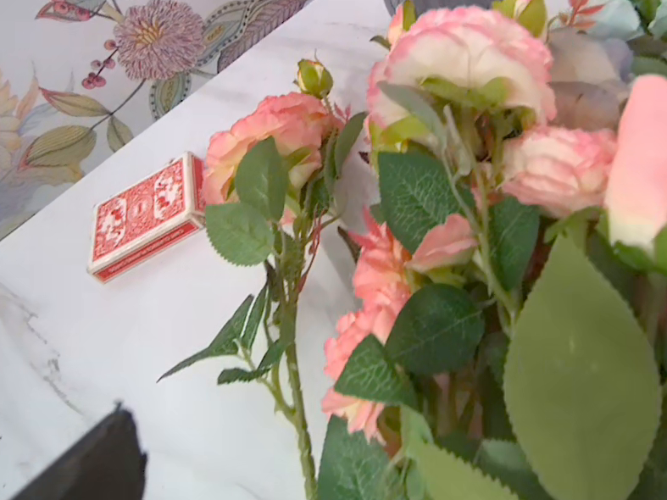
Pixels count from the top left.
### Camera distance of point (322, 281)? Tell me briefly.
Looks like 386 mm.

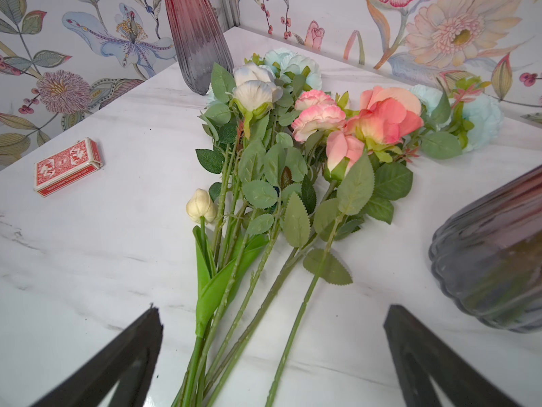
### Camera distance of point (529, 374)? Tell me briefly.
Looks like 195 mm.

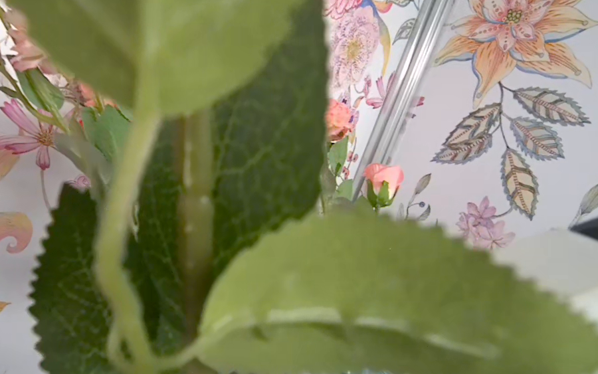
### Camera distance of point (9, 313)? Tell me briefly.
Looks like 448 mm.

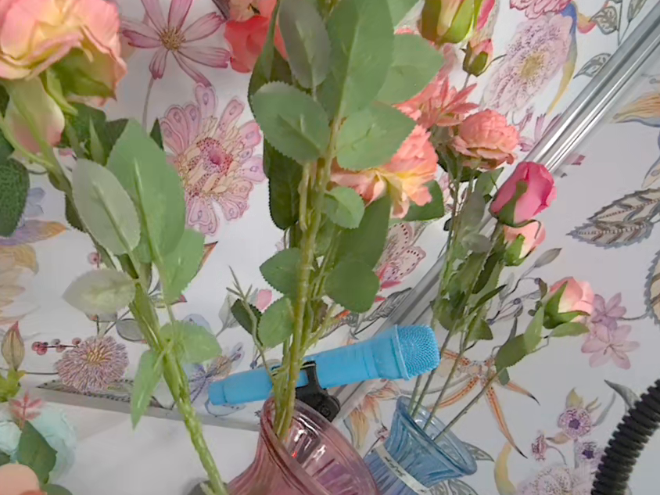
### Camera distance of point (608, 422)? Tell me briefly.
Looks like 748 mm.

